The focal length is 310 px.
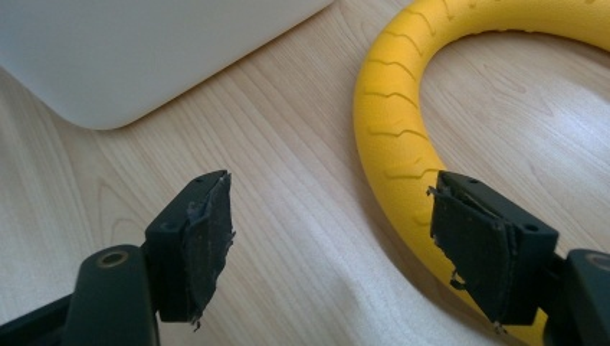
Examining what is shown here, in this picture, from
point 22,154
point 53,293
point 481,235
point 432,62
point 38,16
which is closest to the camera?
point 481,235

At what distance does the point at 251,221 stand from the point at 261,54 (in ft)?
0.454

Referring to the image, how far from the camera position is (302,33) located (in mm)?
261

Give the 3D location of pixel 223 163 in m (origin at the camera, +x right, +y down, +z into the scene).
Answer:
(-0.053, -0.006, 0.205)

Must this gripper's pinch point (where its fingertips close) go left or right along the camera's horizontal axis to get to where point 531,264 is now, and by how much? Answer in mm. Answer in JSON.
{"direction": "right", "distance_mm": 40}

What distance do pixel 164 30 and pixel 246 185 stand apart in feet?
0.332

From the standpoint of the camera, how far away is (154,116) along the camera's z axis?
0.221 m

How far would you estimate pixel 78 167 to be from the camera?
202 millimetres

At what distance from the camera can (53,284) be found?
17.0 cm

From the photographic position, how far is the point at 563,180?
0.678ft

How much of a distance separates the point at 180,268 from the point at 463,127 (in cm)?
21.7

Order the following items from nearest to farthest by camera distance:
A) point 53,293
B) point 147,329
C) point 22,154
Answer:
point 147,329 → point 53,293 → point 22,154

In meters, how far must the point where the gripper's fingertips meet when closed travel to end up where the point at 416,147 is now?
0.075

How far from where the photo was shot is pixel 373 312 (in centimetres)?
16.8

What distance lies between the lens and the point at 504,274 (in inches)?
2.65

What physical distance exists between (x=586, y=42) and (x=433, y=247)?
0.821 feet

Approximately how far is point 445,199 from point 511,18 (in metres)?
0.241

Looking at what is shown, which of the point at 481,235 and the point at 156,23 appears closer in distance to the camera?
the point at 481,235

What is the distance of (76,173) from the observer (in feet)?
0.655

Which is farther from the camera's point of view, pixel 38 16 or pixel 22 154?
pixel 22 154

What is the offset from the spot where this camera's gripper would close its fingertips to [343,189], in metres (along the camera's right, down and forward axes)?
(0.016, 0.004, 0.087)

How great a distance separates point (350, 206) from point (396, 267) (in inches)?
1.72

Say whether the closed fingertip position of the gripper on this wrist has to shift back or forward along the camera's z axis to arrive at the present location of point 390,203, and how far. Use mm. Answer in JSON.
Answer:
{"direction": "forward", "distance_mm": 52}

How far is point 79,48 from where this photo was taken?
155 millimetres

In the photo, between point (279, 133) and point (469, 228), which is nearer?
point (469, 228)

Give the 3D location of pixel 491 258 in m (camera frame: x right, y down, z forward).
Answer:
(0.043, 0.020, 0.071)

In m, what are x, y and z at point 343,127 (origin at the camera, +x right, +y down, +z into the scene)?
(0.027, -0.032, 0.220)
